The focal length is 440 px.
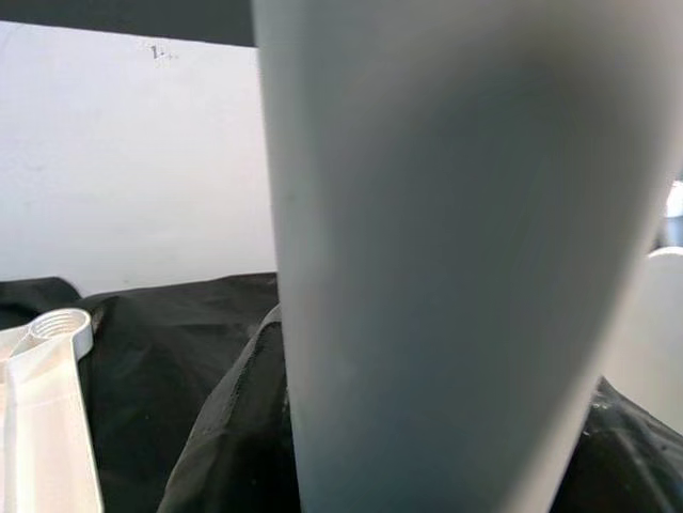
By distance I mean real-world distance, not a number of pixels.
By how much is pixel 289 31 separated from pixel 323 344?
0.133ft

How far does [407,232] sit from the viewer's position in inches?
2.04

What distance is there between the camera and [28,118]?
0.478 metres

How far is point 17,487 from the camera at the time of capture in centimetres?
30.4

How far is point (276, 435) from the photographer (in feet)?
0.204

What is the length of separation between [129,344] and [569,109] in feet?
1.715

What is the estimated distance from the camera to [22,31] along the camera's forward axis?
45.0 centimetres

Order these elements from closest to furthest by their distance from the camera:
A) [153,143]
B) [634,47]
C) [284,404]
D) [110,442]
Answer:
1. [634,47]
2. [284,404]
3. [110,442]
4. [153,143]

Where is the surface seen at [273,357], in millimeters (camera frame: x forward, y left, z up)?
(72, 13, -17)

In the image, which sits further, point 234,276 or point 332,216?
point 234,276

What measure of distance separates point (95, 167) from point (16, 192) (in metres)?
0.089

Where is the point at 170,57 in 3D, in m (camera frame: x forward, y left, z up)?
(0.529, 0.223, 0.246)

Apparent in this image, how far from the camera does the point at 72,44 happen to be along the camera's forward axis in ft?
1.559

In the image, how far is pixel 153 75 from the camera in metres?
0.527

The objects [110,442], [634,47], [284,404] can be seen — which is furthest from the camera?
[110,442]

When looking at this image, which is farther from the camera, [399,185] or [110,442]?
[110,442]

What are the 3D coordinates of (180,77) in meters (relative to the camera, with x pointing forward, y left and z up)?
(0.544, 0.215, 0.227)

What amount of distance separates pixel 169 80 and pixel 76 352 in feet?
1.117

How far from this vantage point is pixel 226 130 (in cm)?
60.0

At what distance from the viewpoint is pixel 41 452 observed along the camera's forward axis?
0.334 metres

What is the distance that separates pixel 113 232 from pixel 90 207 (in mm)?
43

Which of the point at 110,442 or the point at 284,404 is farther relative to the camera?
the point at 110,442

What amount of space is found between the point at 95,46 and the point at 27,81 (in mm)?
82
